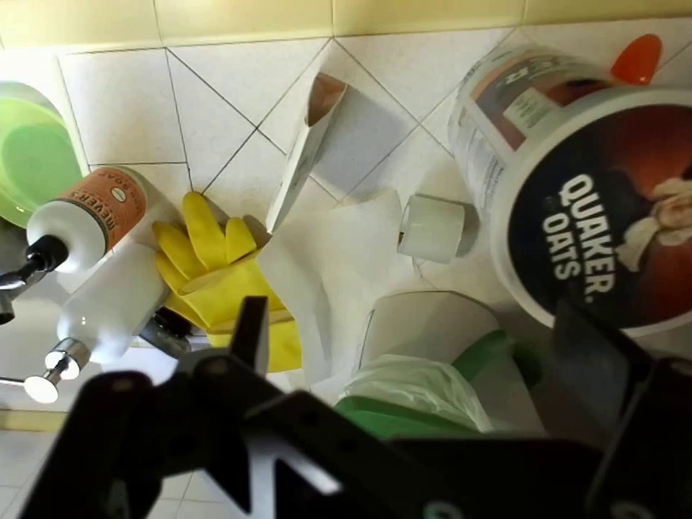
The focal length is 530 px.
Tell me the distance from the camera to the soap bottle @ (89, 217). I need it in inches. Depth: 17.5in.
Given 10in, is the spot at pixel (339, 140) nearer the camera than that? Nope
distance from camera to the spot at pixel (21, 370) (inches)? Estimated at 29.6in.
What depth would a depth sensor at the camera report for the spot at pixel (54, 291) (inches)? Close to 28.4in.
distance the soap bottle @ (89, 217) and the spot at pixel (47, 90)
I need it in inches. They're about 6.2in apart.
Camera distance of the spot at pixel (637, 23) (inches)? 17.2in from the camera.
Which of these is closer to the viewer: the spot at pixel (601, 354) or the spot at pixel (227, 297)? The spot at pixel (601, 354) is the nearer one.
